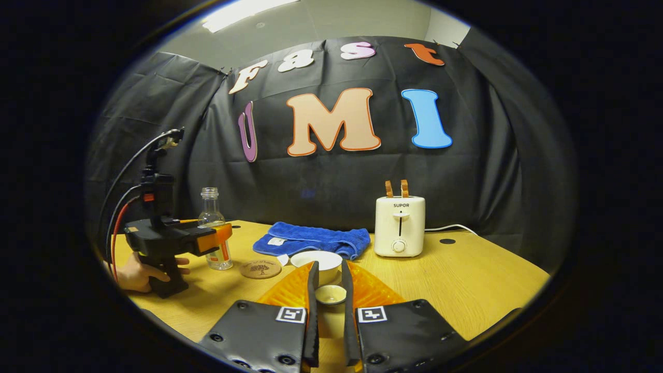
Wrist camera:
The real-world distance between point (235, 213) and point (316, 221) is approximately 0.52 m.
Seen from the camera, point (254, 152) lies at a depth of 0.72 m.
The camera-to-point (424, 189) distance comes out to 0.54 m.
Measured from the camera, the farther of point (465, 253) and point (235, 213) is point (235, 213).
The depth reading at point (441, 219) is 0.53 m.
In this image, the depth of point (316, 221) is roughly 0.71 m.
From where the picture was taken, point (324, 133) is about 0.63 m away.
